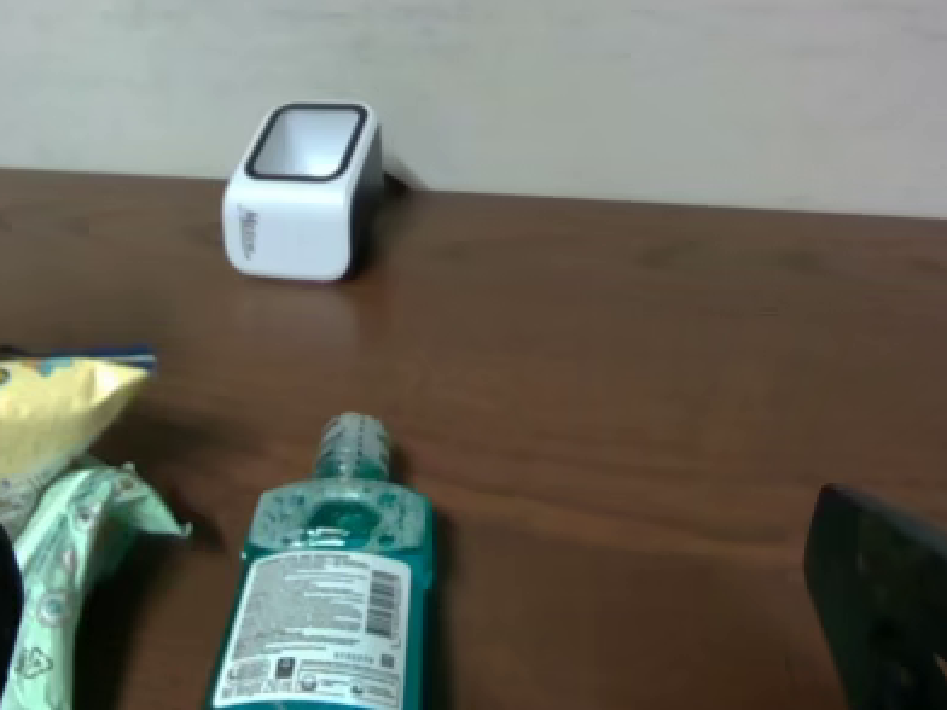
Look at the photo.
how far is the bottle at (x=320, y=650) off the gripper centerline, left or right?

left: 2.2 centimeters

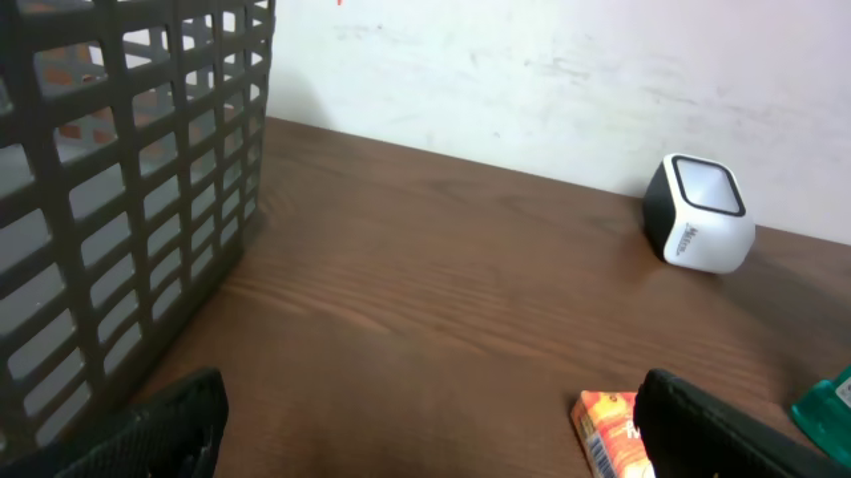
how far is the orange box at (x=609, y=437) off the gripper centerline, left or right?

right: 10.4 centimeters

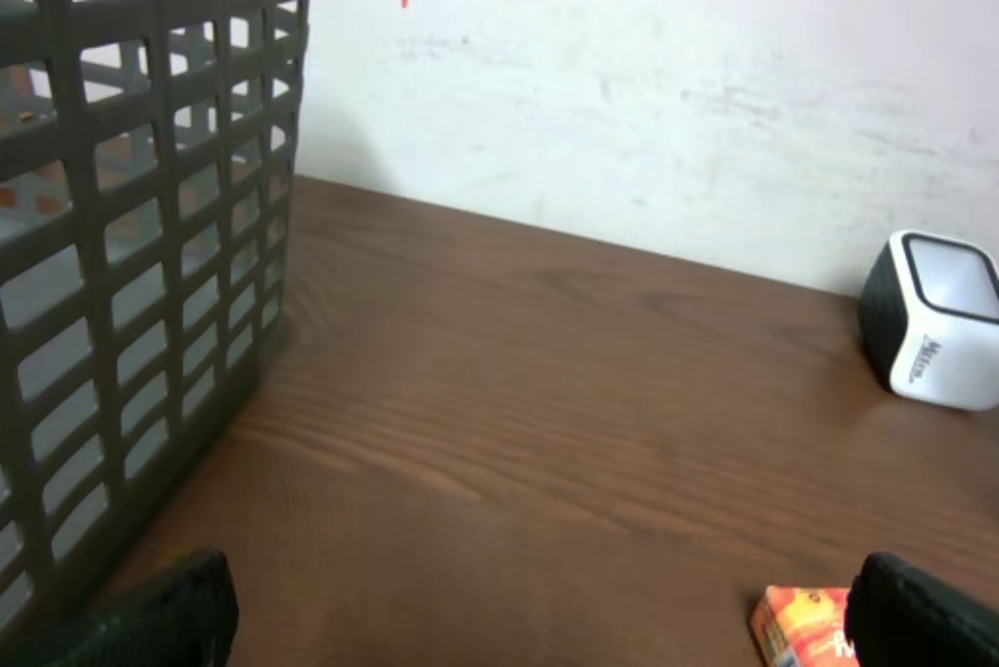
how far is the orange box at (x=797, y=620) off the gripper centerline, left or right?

right: 10.5 centimeters

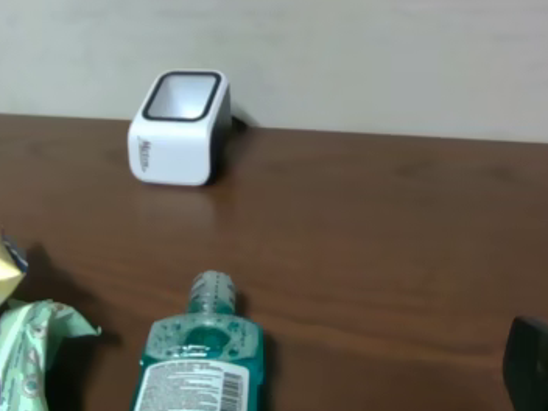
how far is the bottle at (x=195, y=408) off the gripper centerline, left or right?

left: 2.1 centimeters

